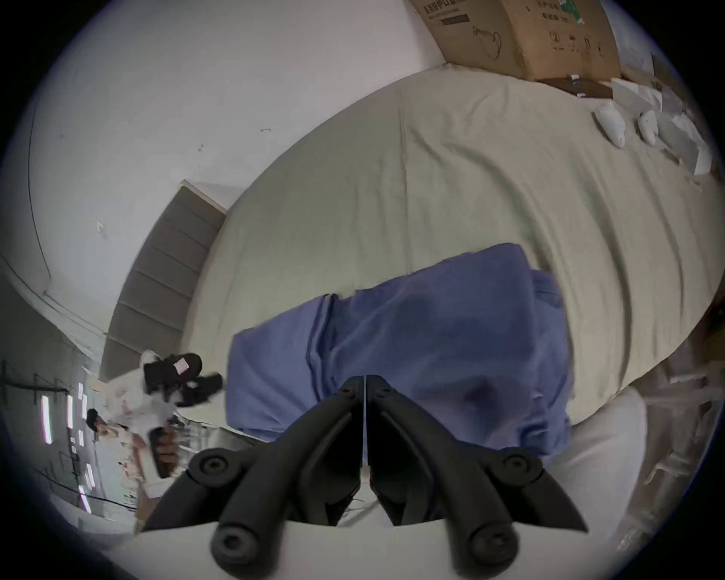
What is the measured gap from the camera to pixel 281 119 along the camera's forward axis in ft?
2.564

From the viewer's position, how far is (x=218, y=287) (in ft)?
1.888

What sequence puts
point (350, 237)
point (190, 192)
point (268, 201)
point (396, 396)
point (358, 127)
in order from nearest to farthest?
point (396, 396) → point (350, 237) → point (358, 127) → point (268, 201) → point (190, 192)

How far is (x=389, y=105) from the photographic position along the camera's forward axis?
494mm

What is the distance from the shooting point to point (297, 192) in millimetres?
496

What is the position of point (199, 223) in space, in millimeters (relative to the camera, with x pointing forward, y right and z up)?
(942, -920, 378)

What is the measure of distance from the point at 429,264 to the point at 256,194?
883mm

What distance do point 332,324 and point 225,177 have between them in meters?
1.284

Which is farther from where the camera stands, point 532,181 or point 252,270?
point 252,270

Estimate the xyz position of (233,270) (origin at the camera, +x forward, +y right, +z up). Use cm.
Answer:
(53.6, -36.4, 5.6)

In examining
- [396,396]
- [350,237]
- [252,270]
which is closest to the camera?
[396,396]

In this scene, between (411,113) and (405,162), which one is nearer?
(405,162)

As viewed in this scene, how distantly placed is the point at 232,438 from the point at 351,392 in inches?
16.10

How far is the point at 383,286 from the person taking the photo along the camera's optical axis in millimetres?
218

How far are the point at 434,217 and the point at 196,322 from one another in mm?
800

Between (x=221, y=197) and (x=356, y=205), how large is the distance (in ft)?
4.072

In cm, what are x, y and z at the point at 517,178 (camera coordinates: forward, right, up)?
(18.7, 18.4, 13.3)

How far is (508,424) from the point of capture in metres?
0.109

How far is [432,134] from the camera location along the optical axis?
30.6 centimetres

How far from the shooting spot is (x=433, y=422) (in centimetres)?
6.3

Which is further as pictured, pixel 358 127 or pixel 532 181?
pixel 358 127

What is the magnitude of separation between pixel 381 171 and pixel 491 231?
8.90 inches

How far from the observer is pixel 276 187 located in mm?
643
